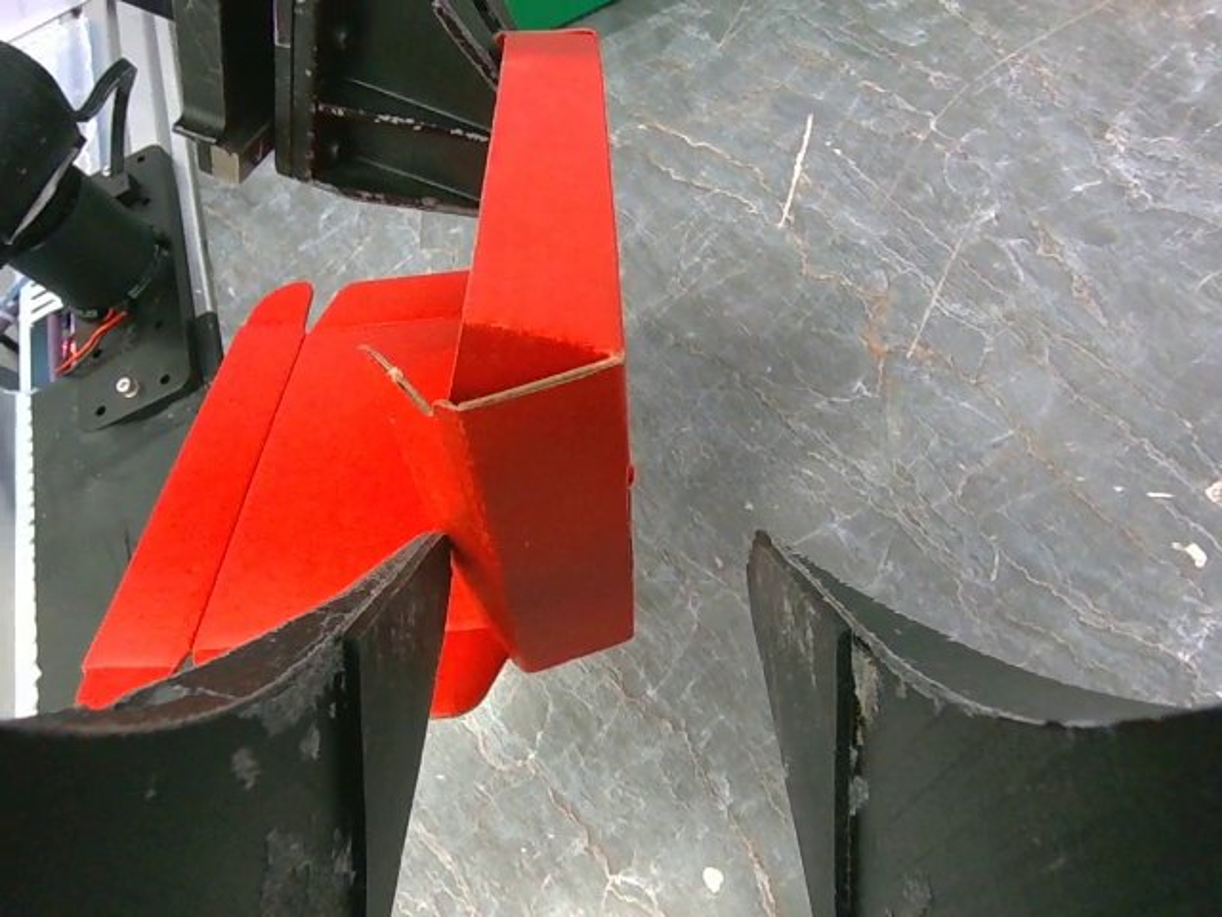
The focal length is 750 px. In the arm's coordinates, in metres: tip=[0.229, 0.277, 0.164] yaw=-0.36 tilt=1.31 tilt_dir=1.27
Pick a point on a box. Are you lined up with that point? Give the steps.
Box: pixel (554, 497)
Spot straight below the gripper: (596, 551)
Offset right in the image ≈ 0.001 m
Offset up in the image ≈ -0.002 m
Image right, in the arm's axes = (cos(yaw), sin(yaw)) = (cos(-0.36), sin(-0.36)) = (0.936, -0.352)
Image up, in the arm's axes = (-sin(yaw), cos(yaw)) = (0.352, 0.936)
Move = offset right · image right + offset up · image up = 0.001 · (0.936, -0.352) + (-0.002) · (0.352, 0.936) = (0.000, -0.002) m
Target = tip + move = (0.229, 0.277) + (0.000, -0.002) = (0.229, 0.275) m
Distance to move = √(0.000² + (-0.002)²) = 0.002 m
Lined up (within 0.02 m)? 0.002 < 0.02, so yes
